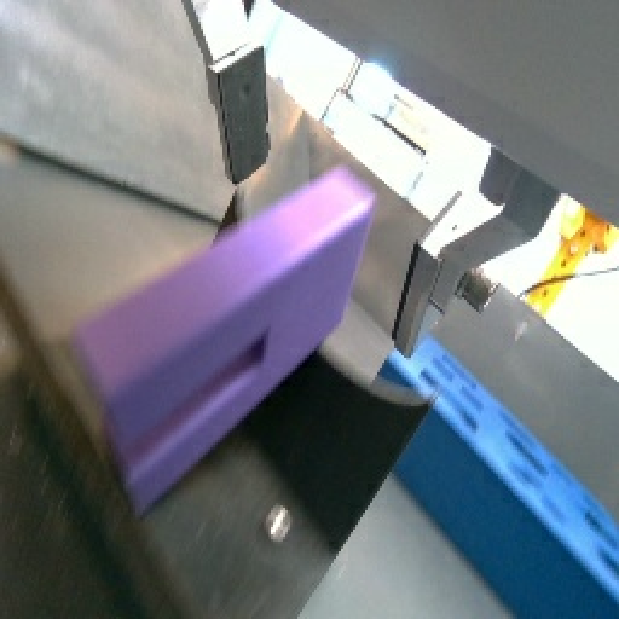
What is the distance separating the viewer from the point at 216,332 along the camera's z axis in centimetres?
10.0

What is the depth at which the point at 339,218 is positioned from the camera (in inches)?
5.07

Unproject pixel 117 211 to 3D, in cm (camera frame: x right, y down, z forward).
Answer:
(-14.0, -5.6, 28.4)

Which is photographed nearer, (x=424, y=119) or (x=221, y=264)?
(x=221, y=264)

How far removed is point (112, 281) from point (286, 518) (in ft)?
0.468

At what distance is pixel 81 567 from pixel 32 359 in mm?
65

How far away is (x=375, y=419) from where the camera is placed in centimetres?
15.5

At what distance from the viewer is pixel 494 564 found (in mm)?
239

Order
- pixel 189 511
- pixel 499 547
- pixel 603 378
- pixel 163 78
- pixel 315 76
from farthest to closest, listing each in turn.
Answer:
1. pixel 315 76
2. pixel 603 378
3. pixel 163 78
4. pixel 499 547
5. pixel 189 511

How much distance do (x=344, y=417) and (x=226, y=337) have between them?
7.4cm

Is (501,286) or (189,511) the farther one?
(501,286)

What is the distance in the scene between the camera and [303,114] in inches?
25.72

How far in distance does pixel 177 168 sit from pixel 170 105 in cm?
4.8

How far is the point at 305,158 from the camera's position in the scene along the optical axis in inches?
25.42

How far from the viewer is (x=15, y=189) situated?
21.7 cm

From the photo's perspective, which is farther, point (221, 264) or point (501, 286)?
point (501, 286)

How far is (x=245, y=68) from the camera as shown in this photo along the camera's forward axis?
0.493ft

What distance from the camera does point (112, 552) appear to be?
0.374 ft

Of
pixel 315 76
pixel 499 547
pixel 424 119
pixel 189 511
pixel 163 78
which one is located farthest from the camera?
pixel 315 76

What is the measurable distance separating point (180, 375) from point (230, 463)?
7.5cm

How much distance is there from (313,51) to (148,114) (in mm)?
2159

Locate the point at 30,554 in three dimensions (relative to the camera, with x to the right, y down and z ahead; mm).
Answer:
(-73, 50, 101)

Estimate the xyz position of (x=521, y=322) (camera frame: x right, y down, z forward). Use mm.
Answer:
(304, 14, 520)
